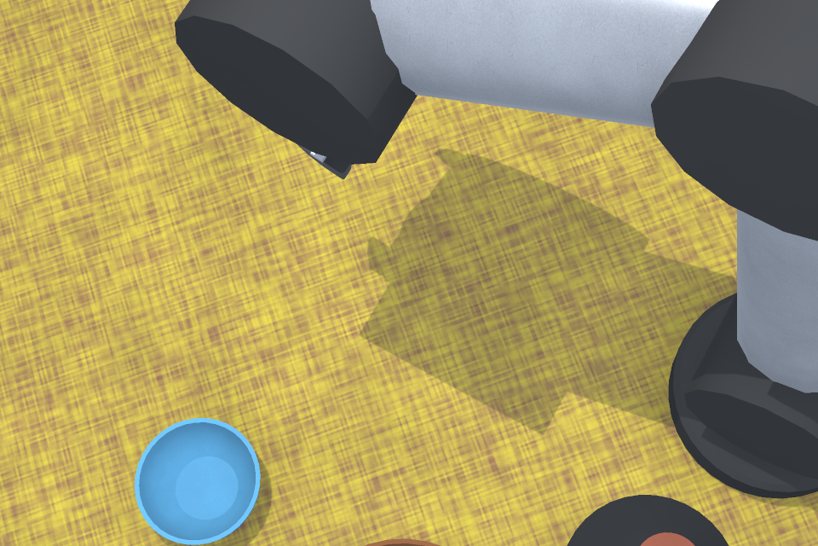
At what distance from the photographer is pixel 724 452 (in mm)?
865

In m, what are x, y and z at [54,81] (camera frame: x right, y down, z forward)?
(-0.274, -0.148, 1.024)

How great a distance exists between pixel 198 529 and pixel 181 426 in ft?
0.232

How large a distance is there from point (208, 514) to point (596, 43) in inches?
20.44

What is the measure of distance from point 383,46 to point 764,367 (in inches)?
12.52

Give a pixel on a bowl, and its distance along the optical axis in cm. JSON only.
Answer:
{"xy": [197, 481], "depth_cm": 91.3}

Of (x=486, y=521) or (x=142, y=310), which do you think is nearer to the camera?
(x=486, y=521)

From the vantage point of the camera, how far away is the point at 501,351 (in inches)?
36.71

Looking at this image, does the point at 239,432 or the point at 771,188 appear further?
the point at 239,432

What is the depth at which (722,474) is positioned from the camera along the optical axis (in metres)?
0.872

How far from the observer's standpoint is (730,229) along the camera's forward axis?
3.116ft

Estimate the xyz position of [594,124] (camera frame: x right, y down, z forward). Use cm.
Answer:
(13.7, -11.0, 98.2)

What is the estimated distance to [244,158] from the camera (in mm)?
993

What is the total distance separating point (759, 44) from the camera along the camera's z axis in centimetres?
44.7

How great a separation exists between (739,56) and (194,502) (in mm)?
576

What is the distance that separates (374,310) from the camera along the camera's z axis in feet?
3.110

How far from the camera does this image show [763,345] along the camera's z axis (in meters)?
0.712

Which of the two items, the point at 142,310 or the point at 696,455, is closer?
the point at 696,455
